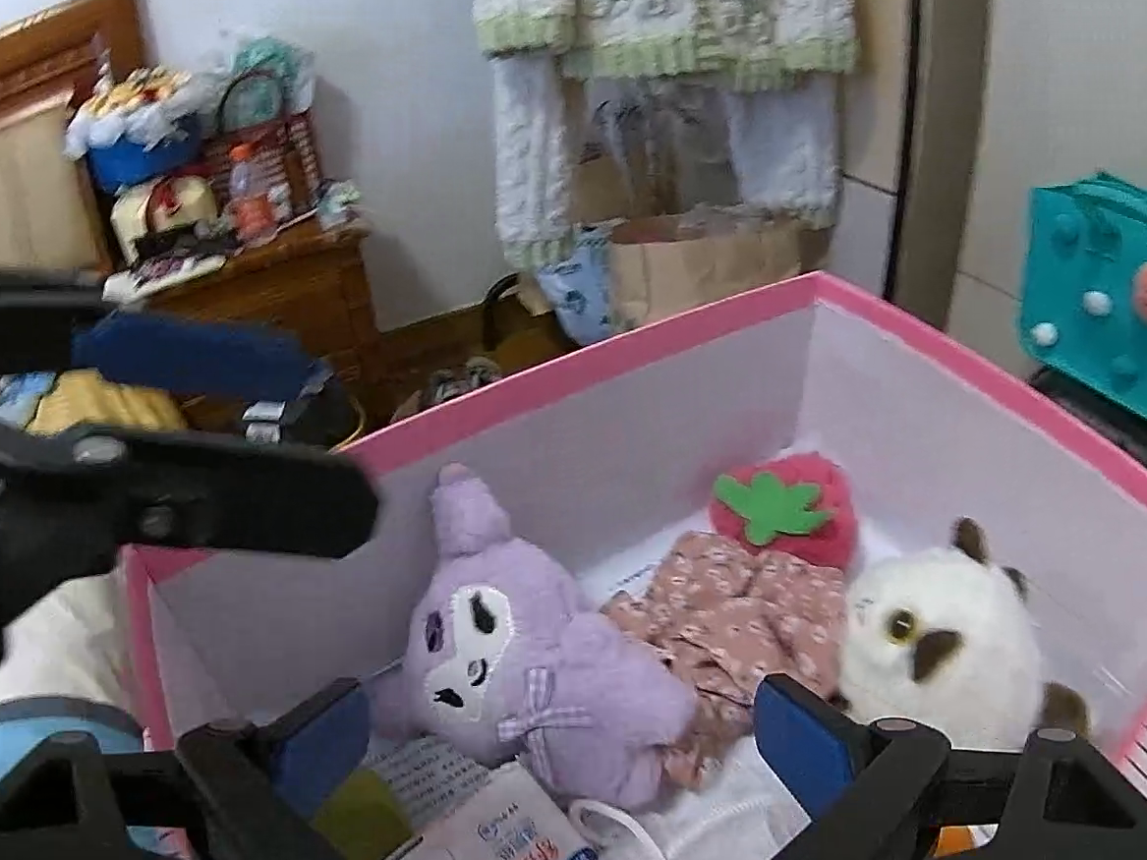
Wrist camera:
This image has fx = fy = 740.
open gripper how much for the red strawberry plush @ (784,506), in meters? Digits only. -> 0.063
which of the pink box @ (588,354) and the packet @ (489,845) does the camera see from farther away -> pink box
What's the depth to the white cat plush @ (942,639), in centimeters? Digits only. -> 20.5
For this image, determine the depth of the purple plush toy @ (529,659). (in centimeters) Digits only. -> 22.7
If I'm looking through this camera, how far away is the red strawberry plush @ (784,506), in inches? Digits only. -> 11.5
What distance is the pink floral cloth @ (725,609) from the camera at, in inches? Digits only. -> 9.5
